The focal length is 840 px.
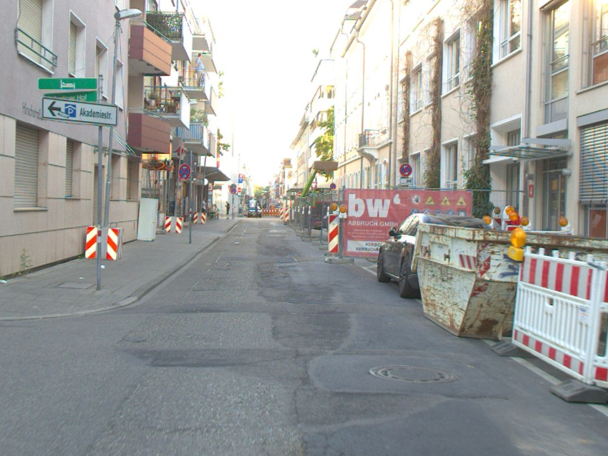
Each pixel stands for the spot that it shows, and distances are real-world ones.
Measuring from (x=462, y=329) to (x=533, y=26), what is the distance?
14.4 m

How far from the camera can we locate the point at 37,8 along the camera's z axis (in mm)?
16771

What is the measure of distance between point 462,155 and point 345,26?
4184cm

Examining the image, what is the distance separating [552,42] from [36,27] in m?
12.7

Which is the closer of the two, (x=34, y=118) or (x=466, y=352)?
(x=466, y=352)

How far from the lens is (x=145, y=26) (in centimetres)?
3061

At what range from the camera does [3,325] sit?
1049 cm

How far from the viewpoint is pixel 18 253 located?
15234 millimetres

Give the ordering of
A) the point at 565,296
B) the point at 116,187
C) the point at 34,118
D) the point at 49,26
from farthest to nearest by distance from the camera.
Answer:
the point at 116,187 → the point at 49,26 → the point at 34,118 → the point at 565,296

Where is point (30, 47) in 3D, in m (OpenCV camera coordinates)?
(-5.44, -3.42, 16.37)

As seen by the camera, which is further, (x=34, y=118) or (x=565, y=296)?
(x=34, y=118)

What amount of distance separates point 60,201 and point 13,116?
151 inches

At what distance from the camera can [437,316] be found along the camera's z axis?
1137 cm

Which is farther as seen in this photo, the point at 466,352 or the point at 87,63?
the point at 87,63

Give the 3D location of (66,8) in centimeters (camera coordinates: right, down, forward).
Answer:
(-528, -465, 1827)

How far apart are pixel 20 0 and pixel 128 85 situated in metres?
15.7

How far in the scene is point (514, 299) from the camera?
9531 millimetres

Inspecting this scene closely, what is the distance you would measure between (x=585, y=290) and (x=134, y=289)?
29.2 ft

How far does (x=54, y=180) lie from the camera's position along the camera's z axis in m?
17.7

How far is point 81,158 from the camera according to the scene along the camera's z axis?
20.6 metres

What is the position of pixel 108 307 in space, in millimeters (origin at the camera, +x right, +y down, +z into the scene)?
(-2942, 1138, 12510)

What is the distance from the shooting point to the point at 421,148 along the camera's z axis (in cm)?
3778

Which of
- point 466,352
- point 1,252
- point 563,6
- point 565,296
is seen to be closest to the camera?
point 565,296
